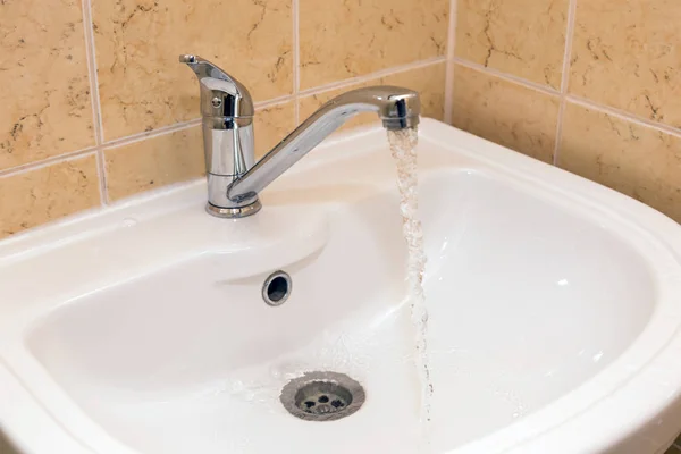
estimated width of the faucet lever handle near (219, 90) (cm) = 4
the marbled ceramic tile near (405, 78) camera depth (cm) = 131
longest extent of the drain strainer cover (cm) = 7
the faucet lever handle near (219, 90) depth (cm) = 109
